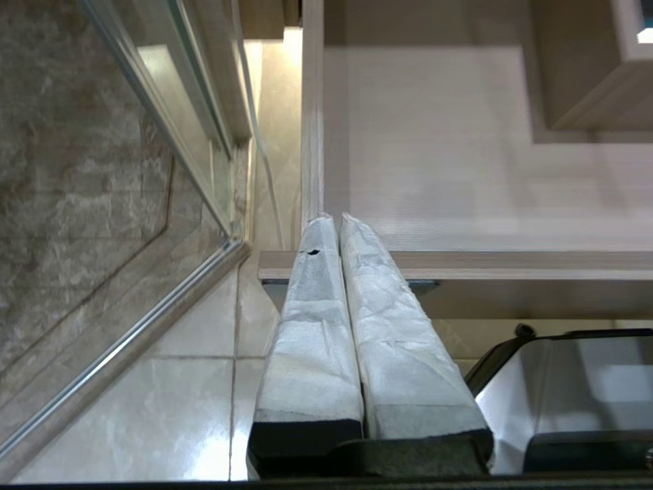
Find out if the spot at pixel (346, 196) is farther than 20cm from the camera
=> yes
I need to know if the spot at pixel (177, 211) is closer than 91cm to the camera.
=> yes
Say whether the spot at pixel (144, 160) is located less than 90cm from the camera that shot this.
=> yes
